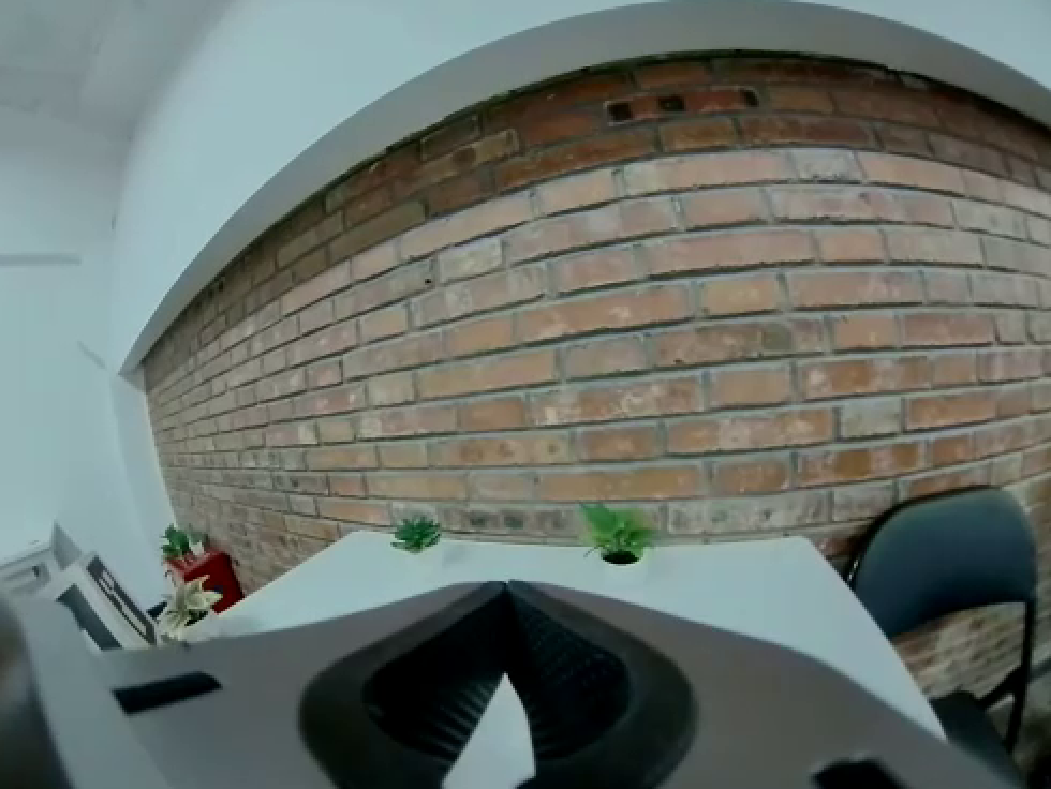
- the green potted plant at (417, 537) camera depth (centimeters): 43.0
